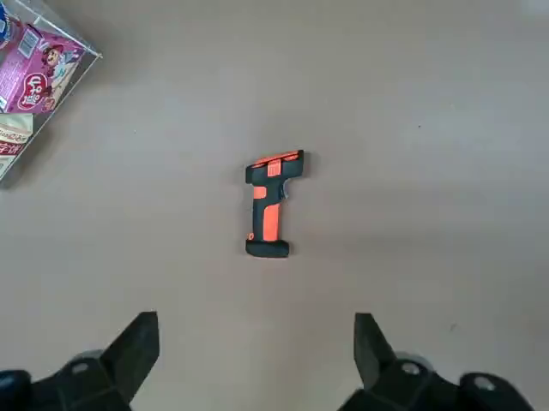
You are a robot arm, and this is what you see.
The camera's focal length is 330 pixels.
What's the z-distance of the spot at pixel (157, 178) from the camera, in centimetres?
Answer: About 60.8 cm.
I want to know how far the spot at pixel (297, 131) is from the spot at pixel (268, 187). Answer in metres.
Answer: About 0.115 m.
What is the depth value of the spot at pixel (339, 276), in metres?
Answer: About 0.632 m.
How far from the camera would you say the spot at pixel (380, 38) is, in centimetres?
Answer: About 56.6 cm.
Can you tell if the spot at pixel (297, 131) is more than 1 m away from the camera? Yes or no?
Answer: No.
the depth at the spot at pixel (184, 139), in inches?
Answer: About 23.5 in.
